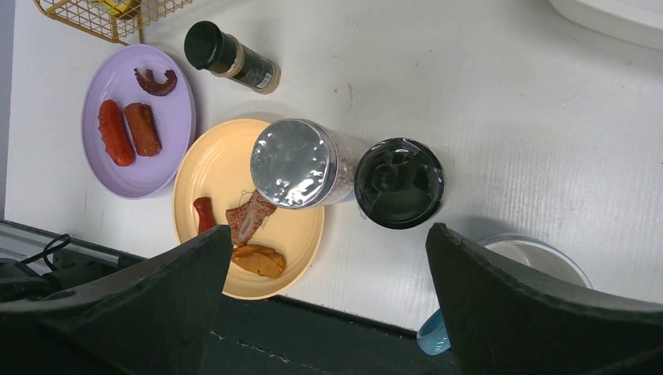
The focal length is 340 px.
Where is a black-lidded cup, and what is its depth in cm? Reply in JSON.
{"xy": [399, 175], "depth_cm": 22.0}
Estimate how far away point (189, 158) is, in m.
0.40
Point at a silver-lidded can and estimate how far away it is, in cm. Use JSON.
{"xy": [305, 156], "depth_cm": 20.6}
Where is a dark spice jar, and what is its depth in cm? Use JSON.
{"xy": [217, 54], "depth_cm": 28.9}
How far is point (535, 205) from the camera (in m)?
0.29
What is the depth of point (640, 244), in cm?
26.7
